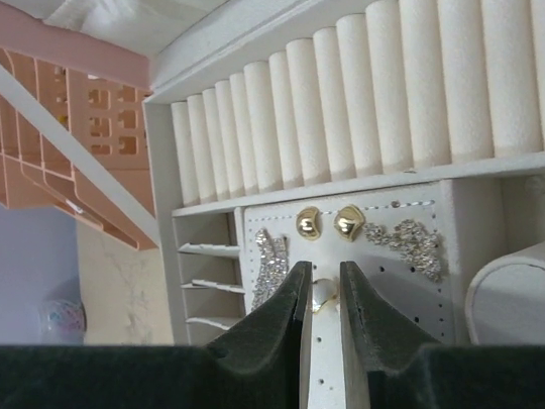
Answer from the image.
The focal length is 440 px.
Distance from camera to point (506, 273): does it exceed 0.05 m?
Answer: Yes.
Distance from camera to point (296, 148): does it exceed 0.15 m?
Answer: Yes.
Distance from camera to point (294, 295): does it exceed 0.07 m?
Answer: Yes.
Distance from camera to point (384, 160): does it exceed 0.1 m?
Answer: Yes.
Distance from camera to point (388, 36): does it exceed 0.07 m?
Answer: Yes.
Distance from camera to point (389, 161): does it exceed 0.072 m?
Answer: Yes.
